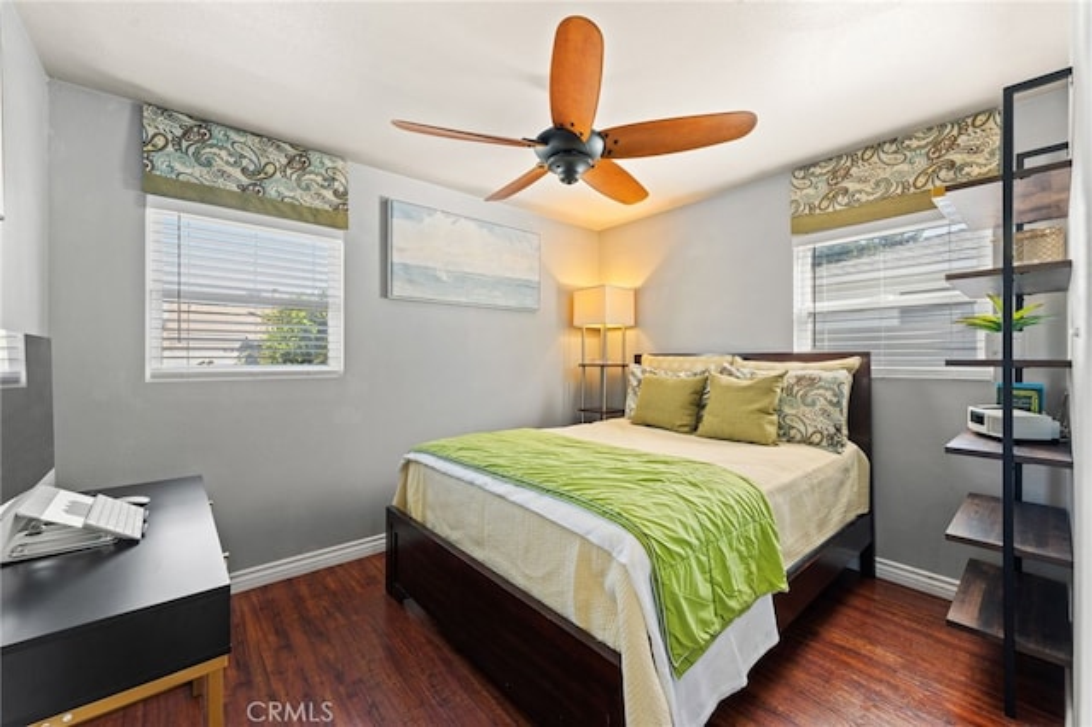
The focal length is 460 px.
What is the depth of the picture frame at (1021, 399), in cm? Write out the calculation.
Edge pixels: (995, 396), (1044, 398)
Actual span: about 20.7 cm
Span in the image = sqrt((1044 - 995)^2 + (398 - 396)^2) = 49 px
Depth = focal length * actual span / span in the image = 460 * 20.7 / 49 = 194.3 cm
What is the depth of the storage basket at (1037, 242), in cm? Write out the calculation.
Edge pixels: (1014, 244), (1065, 244)
Actual span: about 19.1 cm
Span in the image = 1065 - 1014 = 51 px
Depth = focal length * actual span / span in the image = 460 * 19.1 / 51 = 172.3 cm
